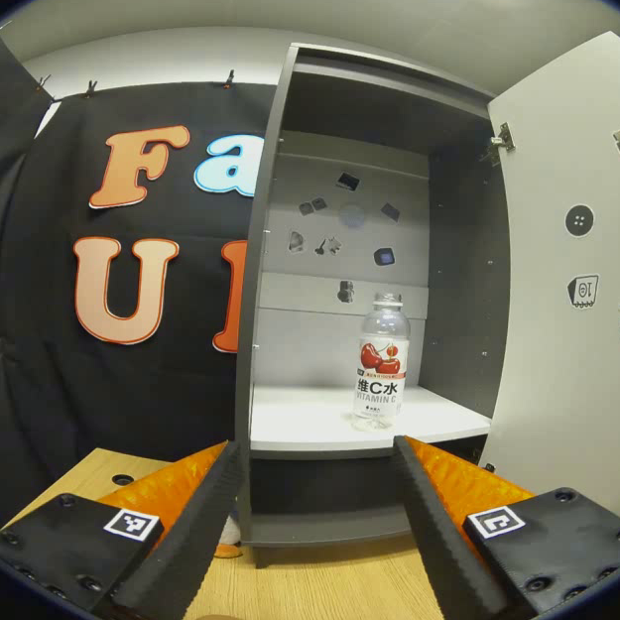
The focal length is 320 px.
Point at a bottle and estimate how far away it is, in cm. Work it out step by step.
Position in the image: (384, 327)
Opposite edges: (358, 359), (406, 364)
Size in the image = √((406 − 358)² + (364 − 359)²) = 48 px
Physical size ≈ 6.1 cm
Distance from the camera = focal length × physical size ÷ size in the image = 320 × 6.1 ÷ 48 = 40.7 cm
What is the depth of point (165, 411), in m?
0.722
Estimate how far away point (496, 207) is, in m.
0.432
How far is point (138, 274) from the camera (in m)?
0.724
